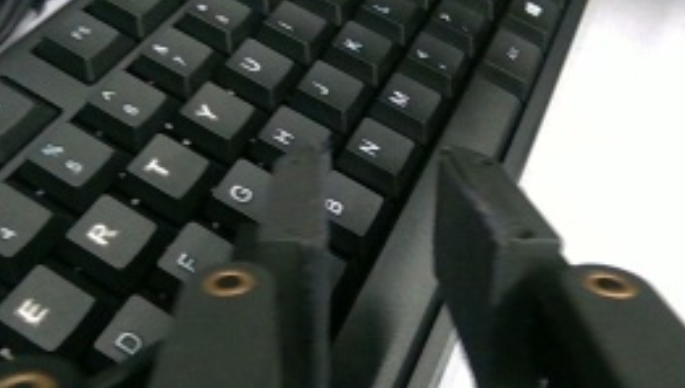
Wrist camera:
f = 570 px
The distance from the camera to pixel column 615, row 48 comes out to 0.204 metres.
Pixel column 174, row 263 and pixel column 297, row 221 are 0.048 metres apart.
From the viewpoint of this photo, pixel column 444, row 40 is 0.166 metres away.
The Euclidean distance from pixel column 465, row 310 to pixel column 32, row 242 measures 0.085 metres.
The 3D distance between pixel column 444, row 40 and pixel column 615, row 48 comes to 0.079 metres.
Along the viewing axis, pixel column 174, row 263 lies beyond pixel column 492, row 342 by 0.038 metres.
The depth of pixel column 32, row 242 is 0.114 metres.
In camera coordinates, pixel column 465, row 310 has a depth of 0.088 metres.
